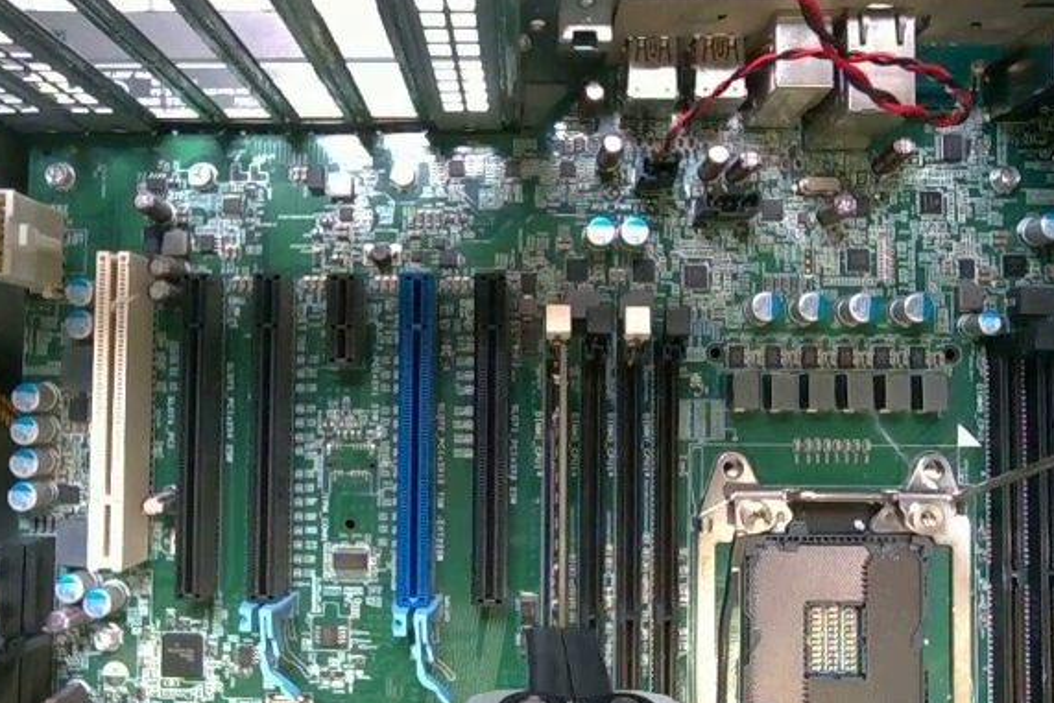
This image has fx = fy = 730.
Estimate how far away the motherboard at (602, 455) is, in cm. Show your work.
Real size ≈ 27.1 cm
Edges: (14, 471), (989, 446)
Apparent size = √((989 - 14)² + (471 - 446)²) = 975 px
Distance = focal length · real size / apparent size = 730 · 27.1 / 975 = 20.3 cm
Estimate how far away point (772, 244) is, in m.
0.21
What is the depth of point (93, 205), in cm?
20.9
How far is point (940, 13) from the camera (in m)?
0.18
